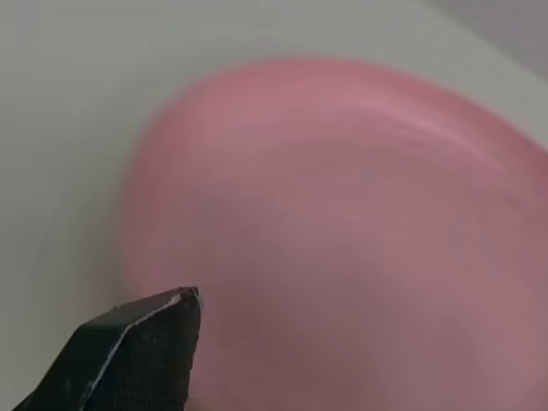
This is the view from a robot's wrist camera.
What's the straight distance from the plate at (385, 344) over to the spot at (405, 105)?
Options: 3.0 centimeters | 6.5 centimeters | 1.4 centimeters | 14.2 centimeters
14.2 centimeters
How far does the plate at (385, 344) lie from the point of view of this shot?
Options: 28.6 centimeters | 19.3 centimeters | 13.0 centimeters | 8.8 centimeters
19.3 centimeters
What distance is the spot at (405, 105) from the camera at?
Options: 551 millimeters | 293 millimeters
293 millimeters
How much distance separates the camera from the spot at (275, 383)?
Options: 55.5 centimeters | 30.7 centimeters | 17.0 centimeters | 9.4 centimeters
17.0 centimeters
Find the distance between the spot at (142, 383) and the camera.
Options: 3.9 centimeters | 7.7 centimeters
7.7 centimeters
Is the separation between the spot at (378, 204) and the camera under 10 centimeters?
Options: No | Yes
No
